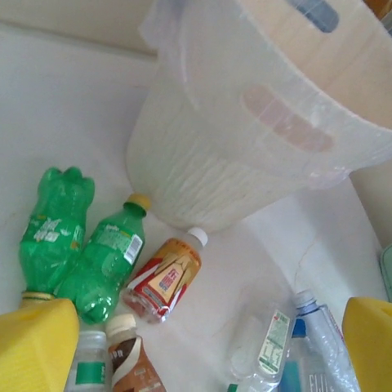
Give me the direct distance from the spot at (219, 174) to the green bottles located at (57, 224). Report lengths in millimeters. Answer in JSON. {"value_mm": 177}
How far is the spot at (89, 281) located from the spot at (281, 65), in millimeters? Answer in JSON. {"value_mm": 272}
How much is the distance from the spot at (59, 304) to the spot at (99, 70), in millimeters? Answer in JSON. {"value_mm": 525}
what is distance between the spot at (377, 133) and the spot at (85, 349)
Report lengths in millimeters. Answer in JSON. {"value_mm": 330}
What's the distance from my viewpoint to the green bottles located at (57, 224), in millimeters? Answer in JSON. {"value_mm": 336}
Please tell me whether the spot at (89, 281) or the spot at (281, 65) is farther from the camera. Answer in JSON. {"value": "spot at (89, 281)"}
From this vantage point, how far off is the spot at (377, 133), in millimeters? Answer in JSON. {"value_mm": 248}
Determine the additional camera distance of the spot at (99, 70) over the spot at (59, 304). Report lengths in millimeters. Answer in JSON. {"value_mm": 451}
